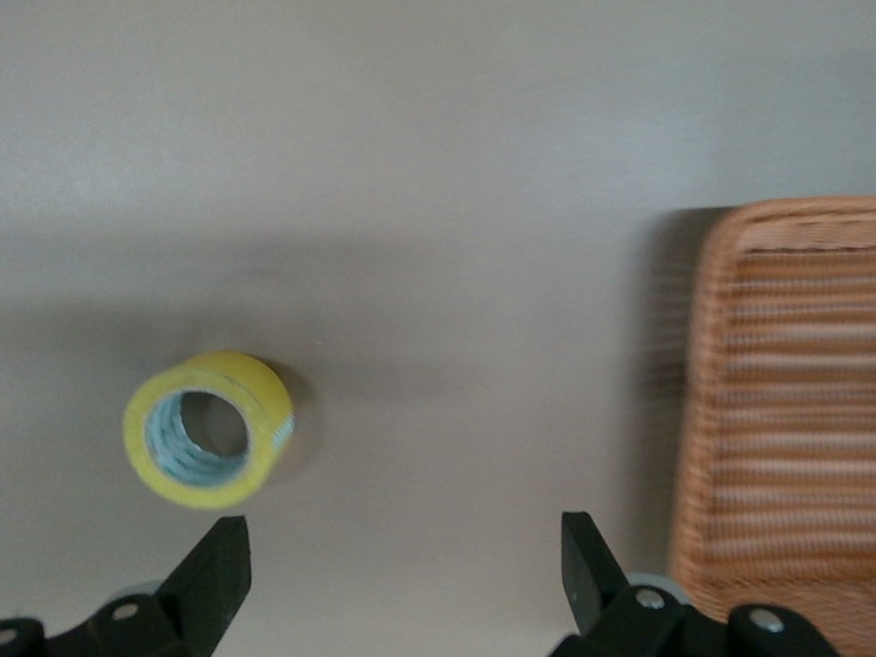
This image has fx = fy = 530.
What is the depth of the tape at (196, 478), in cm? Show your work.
Physical size ≈ 12.1 cm
Opposite edges: (136, 469), (287, 393)
Size in pixels = √((287 − 136)² + (469 − 393)²) = 169 px
Depth = focal length × physical size ÷ size in pixels = 530 × 12.1 ÷ 169 = 37.9 cm
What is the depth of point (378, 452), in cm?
42.1
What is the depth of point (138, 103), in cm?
37.0
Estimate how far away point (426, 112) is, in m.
0.36
